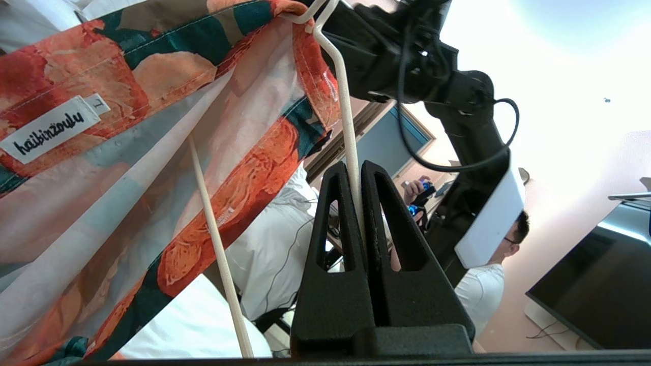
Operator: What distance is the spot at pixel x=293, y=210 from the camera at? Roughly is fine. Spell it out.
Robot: one hundred fifty-three centimetres
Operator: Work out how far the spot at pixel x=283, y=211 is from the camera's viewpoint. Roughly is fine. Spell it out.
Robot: one hundred forty-eight centimetres
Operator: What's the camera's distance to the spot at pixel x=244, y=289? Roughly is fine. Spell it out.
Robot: one hundred twenty-eight centimetres
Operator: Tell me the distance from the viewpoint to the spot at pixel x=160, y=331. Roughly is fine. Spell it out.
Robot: fifty-five centimetres
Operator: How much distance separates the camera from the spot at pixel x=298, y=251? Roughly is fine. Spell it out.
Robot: one hundred forty centimetres
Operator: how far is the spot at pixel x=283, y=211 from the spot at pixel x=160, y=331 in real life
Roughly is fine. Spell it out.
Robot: ninety-five centimetres
